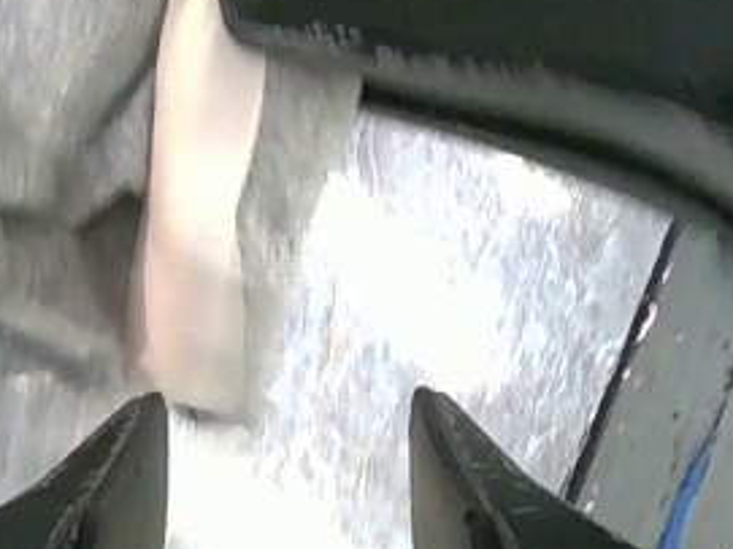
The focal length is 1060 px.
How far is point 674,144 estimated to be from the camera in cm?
13.0

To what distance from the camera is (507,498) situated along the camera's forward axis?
106 mm

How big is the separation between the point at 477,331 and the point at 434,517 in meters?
0.137

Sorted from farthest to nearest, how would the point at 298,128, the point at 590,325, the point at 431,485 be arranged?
the point at 590,325 → the point at 298,128 → the point at 431,485

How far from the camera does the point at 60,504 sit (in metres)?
0.102

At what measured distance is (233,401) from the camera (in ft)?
0.640

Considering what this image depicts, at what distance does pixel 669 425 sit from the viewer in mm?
337

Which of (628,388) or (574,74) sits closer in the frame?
(574,74)

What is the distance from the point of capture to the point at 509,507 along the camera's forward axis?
0.104 metres

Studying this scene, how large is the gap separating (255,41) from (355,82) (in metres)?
0.020

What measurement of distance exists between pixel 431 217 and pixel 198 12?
0.081 meters

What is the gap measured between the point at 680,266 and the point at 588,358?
2.28 inches

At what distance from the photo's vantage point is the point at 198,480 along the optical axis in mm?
192

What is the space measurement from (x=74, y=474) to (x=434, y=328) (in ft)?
0.460

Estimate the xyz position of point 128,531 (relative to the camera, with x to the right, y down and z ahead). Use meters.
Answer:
(-0.026, 0.028, 0.112)

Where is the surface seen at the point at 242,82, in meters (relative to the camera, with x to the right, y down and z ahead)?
(-0.022, -0.033, 0.184)

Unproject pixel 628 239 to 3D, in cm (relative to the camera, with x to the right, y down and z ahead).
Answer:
(7.5, -1.0, 31.2)

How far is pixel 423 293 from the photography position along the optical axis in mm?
239

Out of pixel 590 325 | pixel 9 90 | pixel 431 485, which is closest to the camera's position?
pixel 431 485

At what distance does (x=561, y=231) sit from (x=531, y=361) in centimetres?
3.5

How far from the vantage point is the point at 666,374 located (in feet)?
1.093

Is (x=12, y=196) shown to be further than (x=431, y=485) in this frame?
Yes
